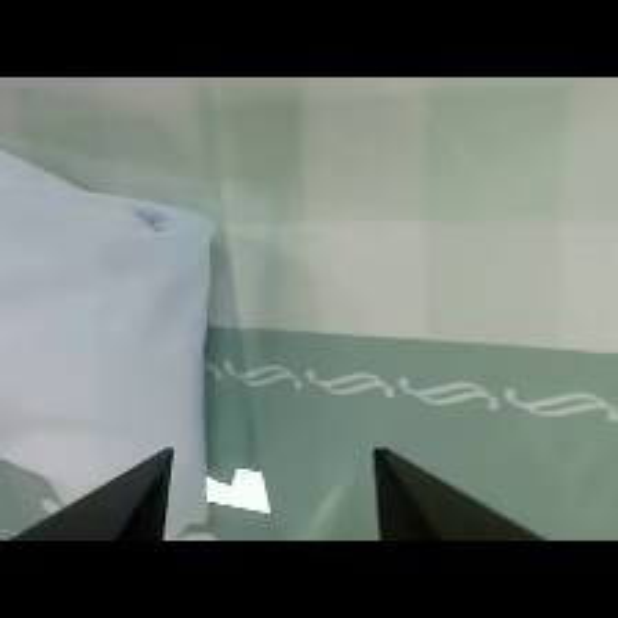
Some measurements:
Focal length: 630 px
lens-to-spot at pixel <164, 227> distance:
24.1 cm.
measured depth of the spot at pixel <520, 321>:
19.5 cm.
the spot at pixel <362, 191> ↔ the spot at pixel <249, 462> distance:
11.9 cm.
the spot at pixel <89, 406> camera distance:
29.1 cm.
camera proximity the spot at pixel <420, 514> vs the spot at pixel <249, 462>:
The spot at pixel <420, 514>.
